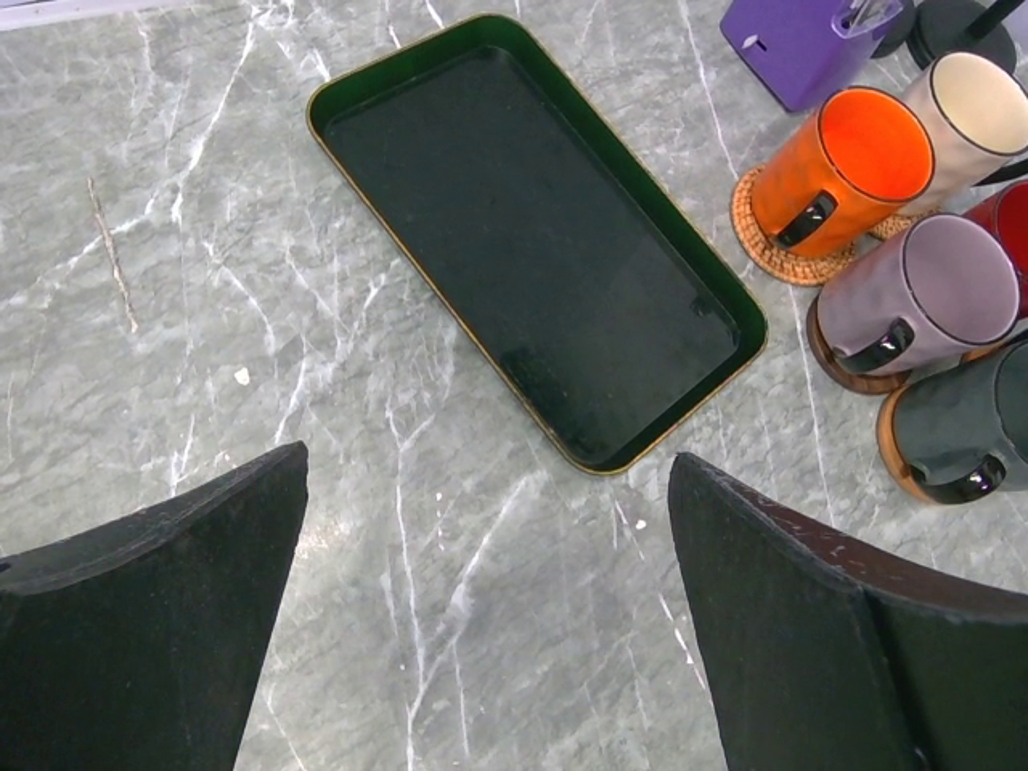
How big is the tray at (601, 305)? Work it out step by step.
Real size ~ 31.7 cm
Edge pixels: (398, 52), (687, 413)
Apparent size = sqrt((687 - 398)**2 + (413 - 52)**2) = 462 px
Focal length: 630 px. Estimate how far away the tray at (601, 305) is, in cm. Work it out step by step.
Distance = focal length * real size / apparent size = 630 * 31.7 / 462 = 43.2 cm
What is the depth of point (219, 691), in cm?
10.6
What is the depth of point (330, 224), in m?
0.407
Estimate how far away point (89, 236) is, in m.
0.372
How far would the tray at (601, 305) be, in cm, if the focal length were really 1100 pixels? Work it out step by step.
Distance = focal length * real size / apparent size = 1100 * 31.7 / 462 = 75.5 cm
